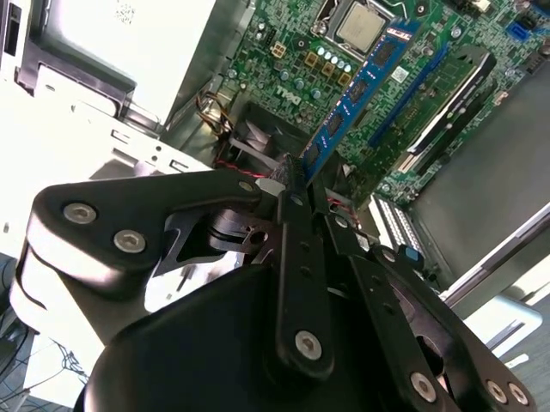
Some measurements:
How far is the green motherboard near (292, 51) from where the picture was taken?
Roughly 312 millimetres.
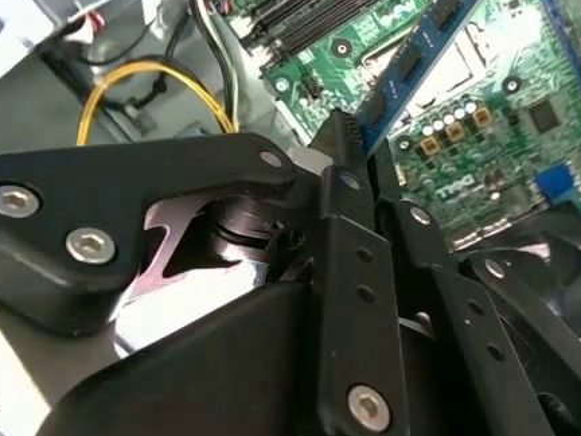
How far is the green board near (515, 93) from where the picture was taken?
Roughly 316 millimetres.
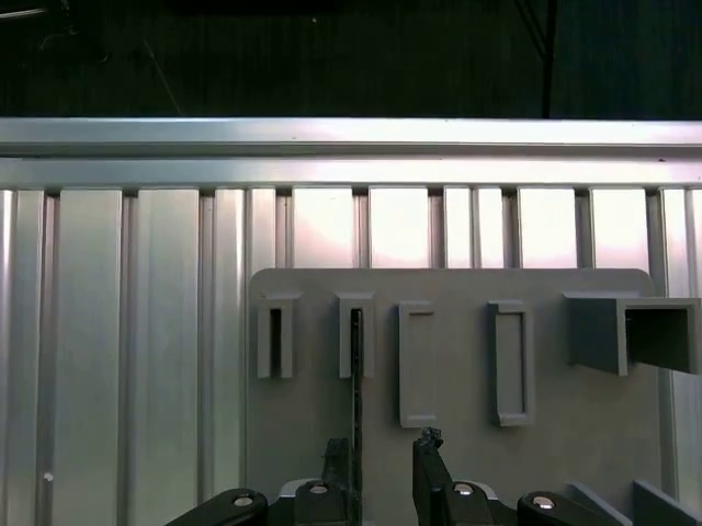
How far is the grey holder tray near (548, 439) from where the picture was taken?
Roughly 217 millimetres.
